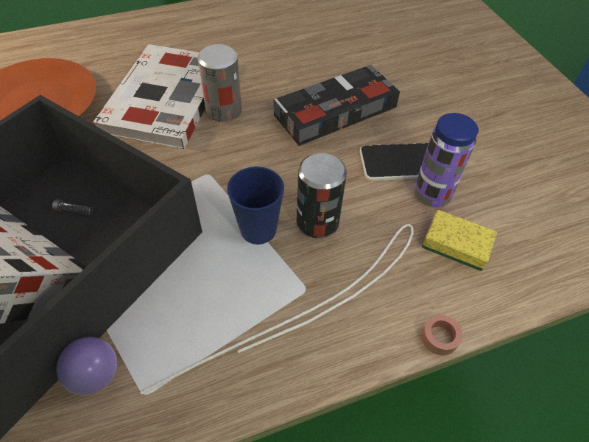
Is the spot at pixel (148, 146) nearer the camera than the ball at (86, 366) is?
nope
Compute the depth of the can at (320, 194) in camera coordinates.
0.664 m
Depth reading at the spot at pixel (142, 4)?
2.234 m
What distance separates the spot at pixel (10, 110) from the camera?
0.904 m
